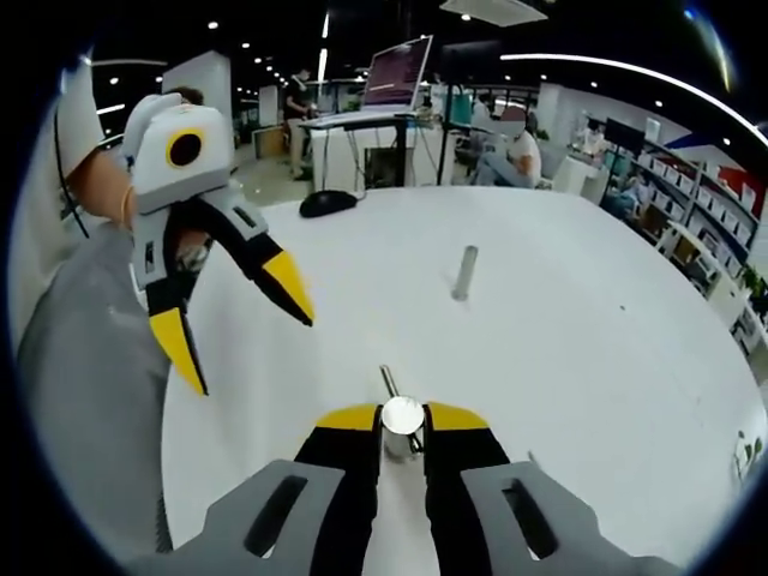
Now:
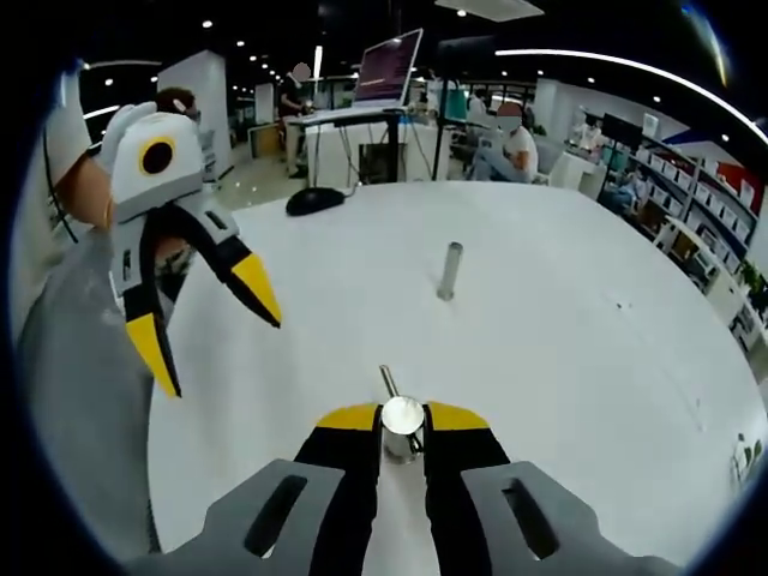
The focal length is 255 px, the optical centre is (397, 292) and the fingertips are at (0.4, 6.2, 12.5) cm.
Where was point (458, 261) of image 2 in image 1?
[473, 264]
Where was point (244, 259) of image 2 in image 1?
[275, 257]
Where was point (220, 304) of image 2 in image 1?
[233, 302]
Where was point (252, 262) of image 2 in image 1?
[284, 259]
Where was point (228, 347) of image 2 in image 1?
[246, 344]
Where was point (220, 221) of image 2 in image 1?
[248, 217]
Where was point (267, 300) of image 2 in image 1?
[299, 298]
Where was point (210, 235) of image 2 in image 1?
[239, 231]
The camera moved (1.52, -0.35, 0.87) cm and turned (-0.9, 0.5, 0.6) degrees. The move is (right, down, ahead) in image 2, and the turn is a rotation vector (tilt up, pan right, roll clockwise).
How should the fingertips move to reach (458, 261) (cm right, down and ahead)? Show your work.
Same point in image 1: (473, 264)
Lens distortion: too large to triangulate
Depth by eye ~ 23.7 cm
Right of the camera = (x - centre x) * depth / focal length = (458 - 397) * 23.7 / 255 = 5.7 cm
Down from the camera = (y - centre y) * depth / focal length = (261 - 292) * 23.7 / 255 = -2.9 cm
From the fingertips = (right, down, depth) - fingertips = (5.7, -2.9, 23.7) - (0.4, 6.2, 12.5) = (5.3, -9.1, 11.2) cm
Would the fingertips close on that exact spot? no
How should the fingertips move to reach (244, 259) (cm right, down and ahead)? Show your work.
Same point in image 1: (275, 257)
Lens distortion: too large to triangulate
Depth by eye ~ 13.7 cm
Right of the camera ~ -9.5 cm
Down from the camera ~ -2.0 cm
From the fingertips = (right, down, depth) - fingertips = (-9.5, -2.0, 13.7) - (0.4, 6.2, 12.5) = (-9.9, -8.2, 1.2) cm
Would the fingertips close on that exact spot? no
